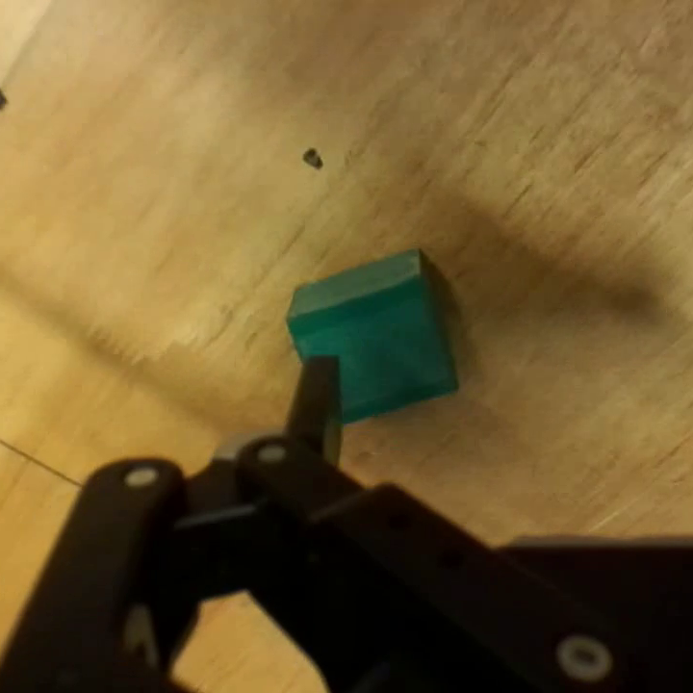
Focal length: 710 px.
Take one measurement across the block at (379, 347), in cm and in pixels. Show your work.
Actual span ≈ 4.4 cm
Edges: (354, 268), (399, 408)
Apparent span = √((399 - 354)² + (408 - 268)²) = 147 px
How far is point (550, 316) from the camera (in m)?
0.222
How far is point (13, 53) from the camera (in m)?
0.200
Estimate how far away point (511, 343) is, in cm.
22.6
